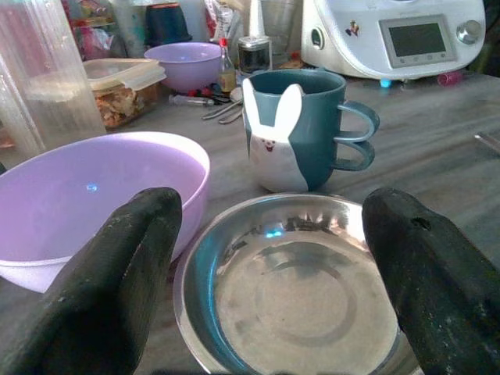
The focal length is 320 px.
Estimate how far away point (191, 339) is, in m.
0.141
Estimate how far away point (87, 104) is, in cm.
32.7
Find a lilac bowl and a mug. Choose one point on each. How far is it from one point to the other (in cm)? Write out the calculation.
Lilac bowl: pixel (58, 197), depth ≈ 22.4 cm
Mug: pixel (294, 107), depth ≈ 21.7 cm
Offset across the image ≈ 18.0 cm
Depth offset = 22.4 - 21.7 = 0.7 cm
Straight-line distance = sqrt(offset across the image^2 + depth offset^2) = sqrt(18.0^2 + 0.7^2) = 18.0 cm
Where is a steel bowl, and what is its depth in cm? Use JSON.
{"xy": [280, 291], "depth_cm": 19.0}
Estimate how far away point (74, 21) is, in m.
0.543
